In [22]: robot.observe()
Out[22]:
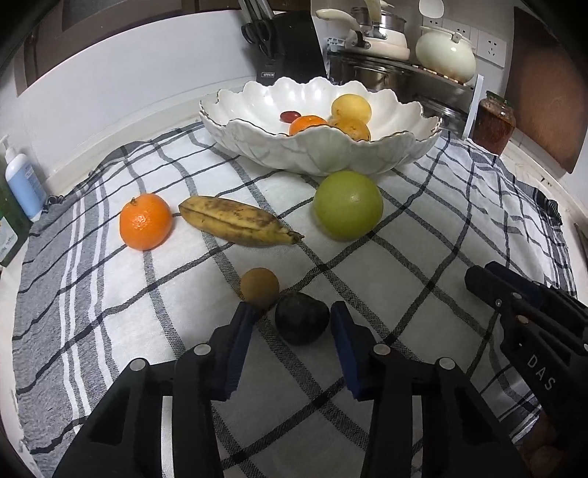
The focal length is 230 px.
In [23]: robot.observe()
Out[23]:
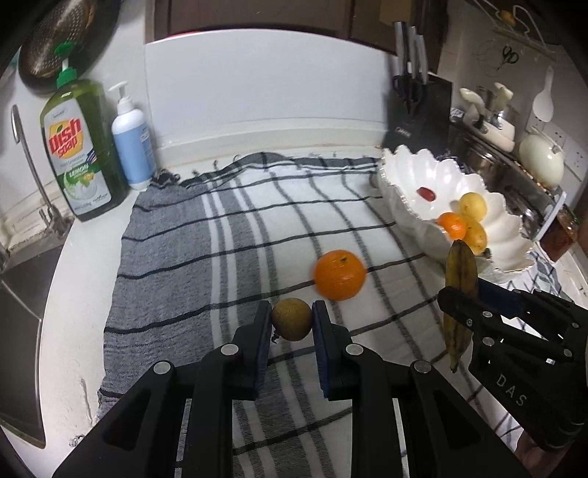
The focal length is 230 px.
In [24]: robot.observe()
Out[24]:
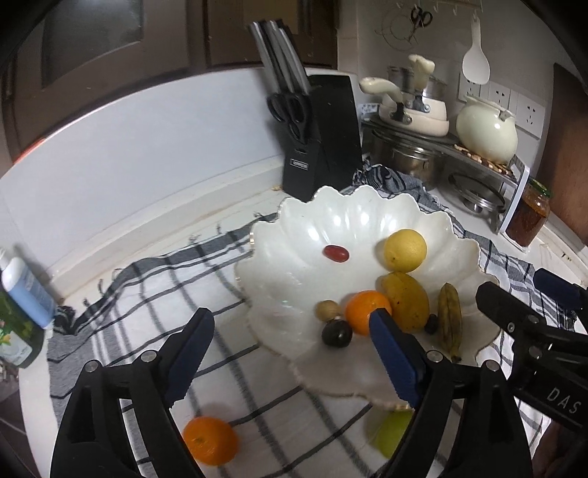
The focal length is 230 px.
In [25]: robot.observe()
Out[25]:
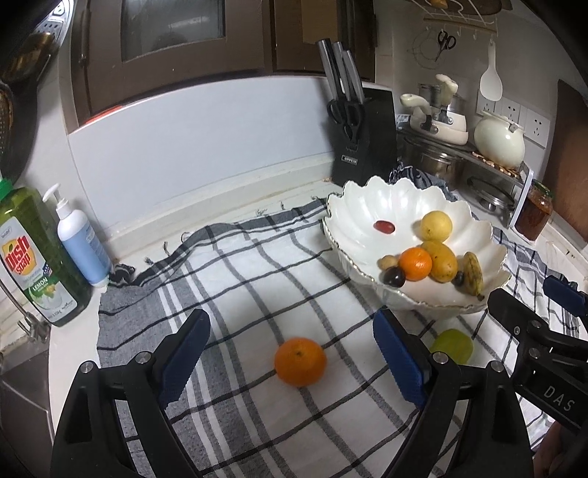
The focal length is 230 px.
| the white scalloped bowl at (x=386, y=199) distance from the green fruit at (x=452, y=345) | 0.278 meters |
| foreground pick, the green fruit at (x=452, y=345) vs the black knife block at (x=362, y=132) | the green fruit |
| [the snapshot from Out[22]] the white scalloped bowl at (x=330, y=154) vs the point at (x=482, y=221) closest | the white scalloped bowl at (x=330, y=154) |
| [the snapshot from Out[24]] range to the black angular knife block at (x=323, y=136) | 0.329 meters |
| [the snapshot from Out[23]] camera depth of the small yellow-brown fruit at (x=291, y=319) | 0.108 meters |
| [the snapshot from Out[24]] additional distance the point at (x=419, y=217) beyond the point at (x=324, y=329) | 0.084 meters |
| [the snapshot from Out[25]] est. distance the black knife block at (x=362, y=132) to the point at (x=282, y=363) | 0.424 meters |
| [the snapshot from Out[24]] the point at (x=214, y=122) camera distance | 0.320 meters |
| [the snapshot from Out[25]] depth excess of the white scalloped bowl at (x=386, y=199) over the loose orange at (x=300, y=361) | 0.196 meters |
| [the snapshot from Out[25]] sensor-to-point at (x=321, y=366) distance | 0.182 meters |
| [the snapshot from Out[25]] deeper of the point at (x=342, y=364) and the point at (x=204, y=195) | the point at (x=204, y=195) |
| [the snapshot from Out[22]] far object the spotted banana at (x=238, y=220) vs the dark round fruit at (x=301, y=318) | the spotted banana |
